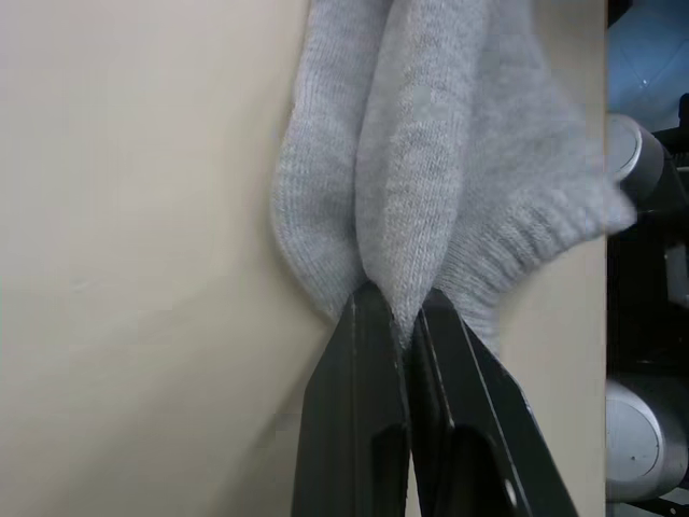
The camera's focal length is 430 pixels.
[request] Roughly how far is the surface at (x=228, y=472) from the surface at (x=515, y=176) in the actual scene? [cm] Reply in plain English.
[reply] The distance from the surface at (x=228, y=472) to the surface at (x=515, y=176) is 8.9 cm.
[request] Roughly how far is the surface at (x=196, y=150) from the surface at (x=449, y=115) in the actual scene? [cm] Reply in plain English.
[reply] The distance from the surface at (x=196, y=150) to the surface at (x=449, y=115) is 5.5 cm.
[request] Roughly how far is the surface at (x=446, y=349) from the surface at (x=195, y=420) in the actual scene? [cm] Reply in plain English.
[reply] The distance from the surface at (x=446, y=349) to the surface at (x=195, y=420) is 5.0 cm.
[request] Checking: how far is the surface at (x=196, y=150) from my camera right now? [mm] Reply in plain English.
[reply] The surface at (x=196, y=150) sits 90 mm from the camera.
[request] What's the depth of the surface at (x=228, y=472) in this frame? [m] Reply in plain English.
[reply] From the lens, the surface at (x=228, y=472) is about 0.081 m away.
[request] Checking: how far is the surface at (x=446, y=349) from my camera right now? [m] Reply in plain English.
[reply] From where the picture was taken, the surface at (x=446, y=349) is about 0.069 m away.
